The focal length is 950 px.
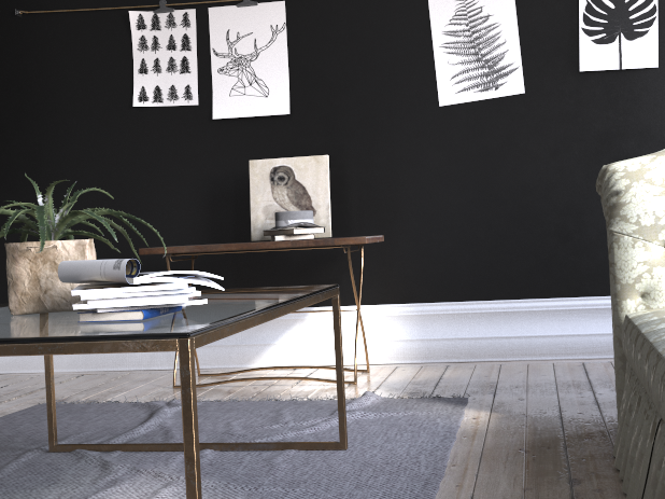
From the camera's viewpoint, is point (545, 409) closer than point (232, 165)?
Yes

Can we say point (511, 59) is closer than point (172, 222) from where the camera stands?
Yes

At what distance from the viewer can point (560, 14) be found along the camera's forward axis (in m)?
5.08

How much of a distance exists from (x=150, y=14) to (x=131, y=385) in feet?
7.04

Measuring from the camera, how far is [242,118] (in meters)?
5.46

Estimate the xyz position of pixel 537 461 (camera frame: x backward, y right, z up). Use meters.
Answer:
(-2.96, 0.64, -0.66)

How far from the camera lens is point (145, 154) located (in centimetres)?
559

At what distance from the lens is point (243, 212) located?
215 inches

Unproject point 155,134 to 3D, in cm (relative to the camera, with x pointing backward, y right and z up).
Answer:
(-557, -103, 67)

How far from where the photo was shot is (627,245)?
3242mm

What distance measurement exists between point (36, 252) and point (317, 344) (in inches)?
124

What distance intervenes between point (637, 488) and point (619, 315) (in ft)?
3.22

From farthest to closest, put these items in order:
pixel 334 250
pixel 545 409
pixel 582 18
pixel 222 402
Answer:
pixel 334 250 > pixel 582 18 > pixel 222 402 > pixel 545 409

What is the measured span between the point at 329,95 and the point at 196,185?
0.94 metres

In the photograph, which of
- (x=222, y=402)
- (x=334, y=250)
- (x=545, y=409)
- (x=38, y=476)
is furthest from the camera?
(x=334, y=250)

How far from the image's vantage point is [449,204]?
17.2 feet

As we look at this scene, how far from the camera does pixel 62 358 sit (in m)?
5.69

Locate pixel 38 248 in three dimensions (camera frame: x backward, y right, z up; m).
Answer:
(-2.53, -0.78, 0.00)

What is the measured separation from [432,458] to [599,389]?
4.56 ft

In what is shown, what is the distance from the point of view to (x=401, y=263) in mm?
5294

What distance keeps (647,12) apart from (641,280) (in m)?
2.30

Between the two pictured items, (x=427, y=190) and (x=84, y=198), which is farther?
(x=84, y=198)

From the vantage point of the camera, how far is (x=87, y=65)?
5642mm
